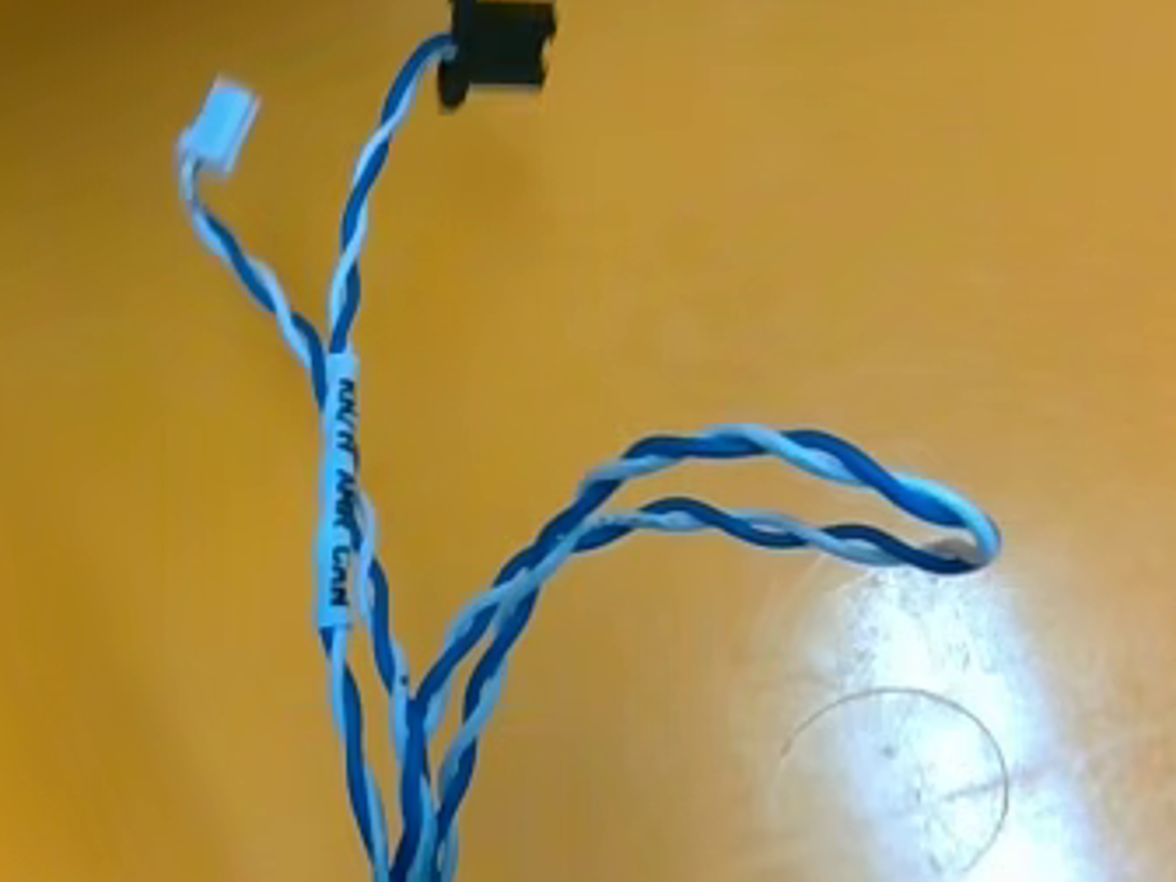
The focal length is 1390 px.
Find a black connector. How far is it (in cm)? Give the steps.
Location: (488, 40)
Edge pixels: (453, 37), (544, 49)
Apparent size = √((544 − 453)² + (49 − 37)²) = 92 px
Physical size ≈ 1.0 cm
Distance from the camera = focal length × physical size / apparent size = 1390 × 1.0 / 92 = 15.1 cm
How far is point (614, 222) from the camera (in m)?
0.16
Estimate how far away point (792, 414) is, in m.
0.17
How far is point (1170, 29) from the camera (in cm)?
15.5
